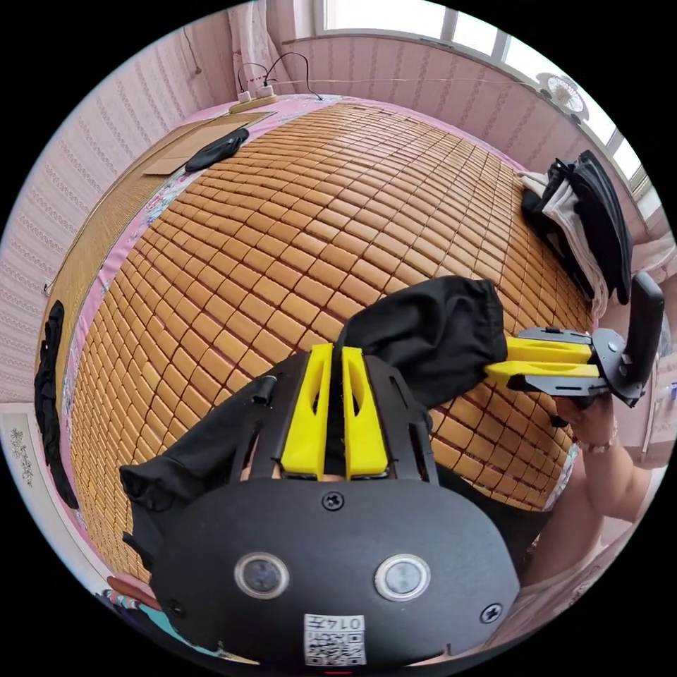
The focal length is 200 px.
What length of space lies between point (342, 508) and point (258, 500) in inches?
0.97

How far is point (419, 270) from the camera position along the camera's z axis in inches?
8.43

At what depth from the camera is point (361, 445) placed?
0.068 meters

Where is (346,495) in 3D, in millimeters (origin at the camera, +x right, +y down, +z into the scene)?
(1, 43, 47)

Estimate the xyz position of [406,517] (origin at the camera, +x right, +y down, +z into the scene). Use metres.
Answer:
(0.018, 0.047, 0.041)

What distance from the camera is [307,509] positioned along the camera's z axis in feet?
0.142

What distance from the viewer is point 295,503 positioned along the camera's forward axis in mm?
45

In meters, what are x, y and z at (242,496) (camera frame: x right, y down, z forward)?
(-0.030, 0.045, 0.044)

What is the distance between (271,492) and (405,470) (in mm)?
44

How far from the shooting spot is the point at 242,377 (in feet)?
0.620

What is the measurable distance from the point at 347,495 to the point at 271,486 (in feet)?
0.074

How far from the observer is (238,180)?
25.4 cm

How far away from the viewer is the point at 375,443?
6.9 cm

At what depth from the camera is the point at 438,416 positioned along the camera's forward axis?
0.591 ft

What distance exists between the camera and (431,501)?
0.044 m

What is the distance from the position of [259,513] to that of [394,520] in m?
0.038
